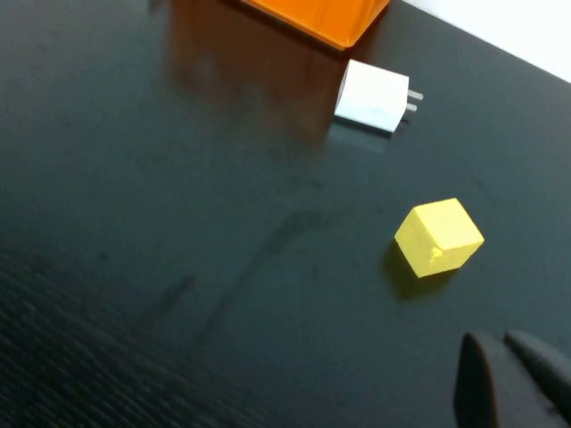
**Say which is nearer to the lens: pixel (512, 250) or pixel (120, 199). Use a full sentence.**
Between pixel (512, 250) and pixel (120, 199), the one more in the foreground is pixel (120, 199).

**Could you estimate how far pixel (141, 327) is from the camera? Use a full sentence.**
Looking through the camera, pixel (141, 327) is about 30.6cm away.

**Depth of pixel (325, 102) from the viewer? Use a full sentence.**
Pixel (325, 102) is at a depth of 46.1cm.

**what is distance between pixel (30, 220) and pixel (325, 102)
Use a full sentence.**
A string stretched from pixel (30, 220) to pixel (325, 102) would measure 25.0cm.

